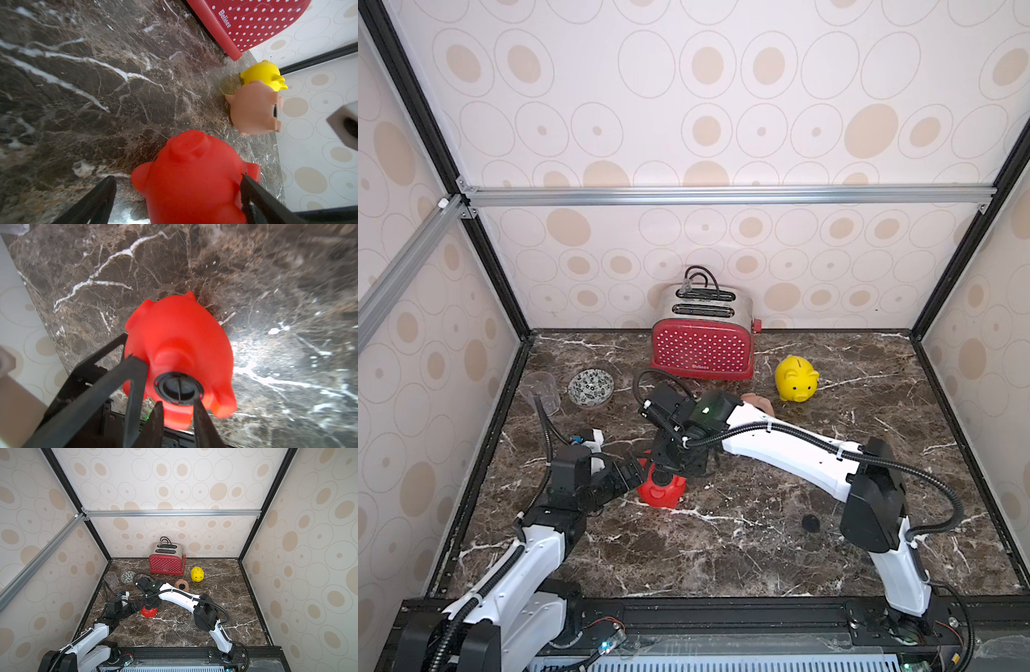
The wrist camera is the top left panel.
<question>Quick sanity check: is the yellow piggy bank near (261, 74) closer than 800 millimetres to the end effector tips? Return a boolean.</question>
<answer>True</answer>
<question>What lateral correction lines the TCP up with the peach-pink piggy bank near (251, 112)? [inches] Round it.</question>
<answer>Right by 6 inches</answer>
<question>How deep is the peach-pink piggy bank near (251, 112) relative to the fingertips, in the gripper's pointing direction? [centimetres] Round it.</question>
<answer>About 18 centimetres</answer>
